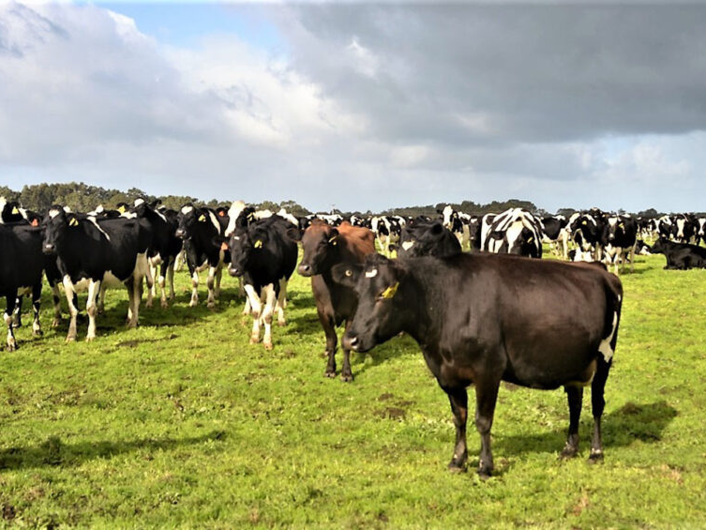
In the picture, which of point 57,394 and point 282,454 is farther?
point 57,394

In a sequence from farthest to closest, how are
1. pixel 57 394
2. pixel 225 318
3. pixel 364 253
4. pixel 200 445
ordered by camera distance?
pixel 225 318 → pixel 364 253 → pixel 57 394 → pixel 200 445

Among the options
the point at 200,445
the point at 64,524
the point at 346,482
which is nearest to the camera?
the point at 64,524

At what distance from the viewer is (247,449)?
8.23 m

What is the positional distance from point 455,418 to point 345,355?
4709 millimetres

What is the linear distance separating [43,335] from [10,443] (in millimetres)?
7547

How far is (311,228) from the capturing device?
40.3 feet

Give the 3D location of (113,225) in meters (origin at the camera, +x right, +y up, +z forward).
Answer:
(-6.27, 1.03, 16.37)

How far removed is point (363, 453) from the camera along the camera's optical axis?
807 cm

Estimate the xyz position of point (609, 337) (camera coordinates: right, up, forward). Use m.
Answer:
(3.05, -0.86, 7.30)

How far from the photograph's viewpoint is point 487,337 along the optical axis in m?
6.68

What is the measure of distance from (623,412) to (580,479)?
336cm

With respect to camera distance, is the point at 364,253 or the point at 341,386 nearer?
the point at 341,386

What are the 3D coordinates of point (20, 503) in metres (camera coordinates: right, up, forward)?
(-3.31, -2.37, 6.22)

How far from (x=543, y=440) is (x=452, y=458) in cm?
179

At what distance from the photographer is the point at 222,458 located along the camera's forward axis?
7.82 metres

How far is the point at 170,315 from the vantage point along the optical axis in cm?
1762

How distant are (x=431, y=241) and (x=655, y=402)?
15.7 feet

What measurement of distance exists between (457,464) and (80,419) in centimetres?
584

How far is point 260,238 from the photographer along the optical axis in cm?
1435

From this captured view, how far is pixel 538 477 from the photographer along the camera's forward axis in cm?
693

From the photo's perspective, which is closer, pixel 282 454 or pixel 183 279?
pixel 282 454

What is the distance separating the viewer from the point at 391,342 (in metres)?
14.3
